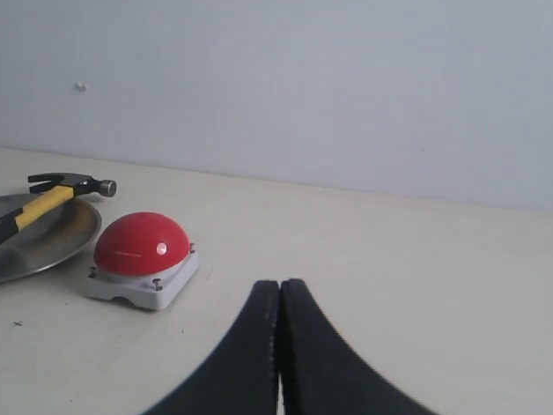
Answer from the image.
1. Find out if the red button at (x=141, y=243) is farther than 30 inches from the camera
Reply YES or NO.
NO
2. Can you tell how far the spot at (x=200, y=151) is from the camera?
28.9 inches
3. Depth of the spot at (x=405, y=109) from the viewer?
25.0 inches
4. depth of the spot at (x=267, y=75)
25.6 inches
